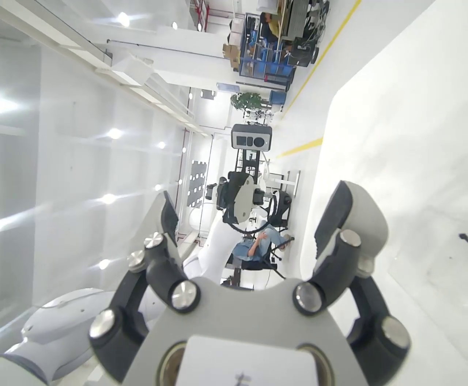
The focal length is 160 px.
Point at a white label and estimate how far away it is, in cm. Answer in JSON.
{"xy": [210, 361], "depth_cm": 4.5}
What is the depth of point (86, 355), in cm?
34.6
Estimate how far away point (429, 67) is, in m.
0.228
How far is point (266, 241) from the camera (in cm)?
265.3
